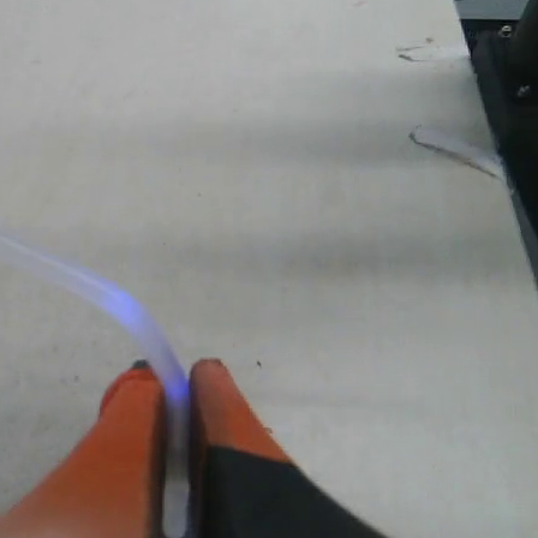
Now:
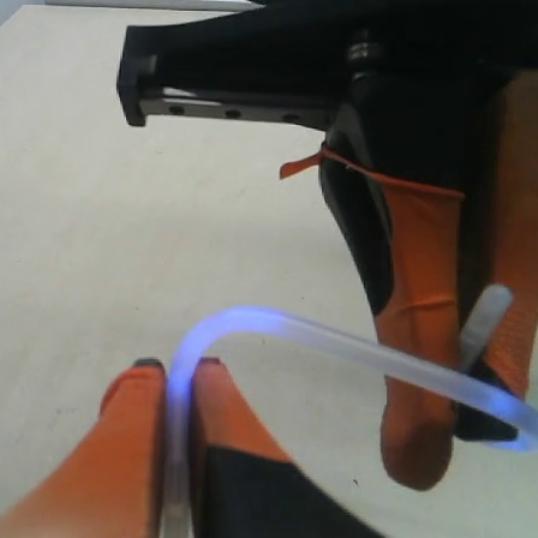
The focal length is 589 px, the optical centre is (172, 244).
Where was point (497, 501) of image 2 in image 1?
[392, 356]
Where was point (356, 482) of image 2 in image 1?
[259, 363]
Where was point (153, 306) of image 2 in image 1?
[48, 225]
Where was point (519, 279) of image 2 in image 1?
moved
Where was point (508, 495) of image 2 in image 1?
[402, 349]
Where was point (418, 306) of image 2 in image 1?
moved
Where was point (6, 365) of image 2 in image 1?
out of view
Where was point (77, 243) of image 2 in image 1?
out of view
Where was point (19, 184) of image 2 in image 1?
out of view
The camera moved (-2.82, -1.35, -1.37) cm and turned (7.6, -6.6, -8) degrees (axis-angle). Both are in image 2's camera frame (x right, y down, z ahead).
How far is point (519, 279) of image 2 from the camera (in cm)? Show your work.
Match in image 1: it moved, so can't triangulate
Estimated depth: about 14.7 cm
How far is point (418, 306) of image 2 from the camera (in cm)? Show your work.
Match in image 1: it moved, so can't triangulate
Estimated depth: about 14.5 cm
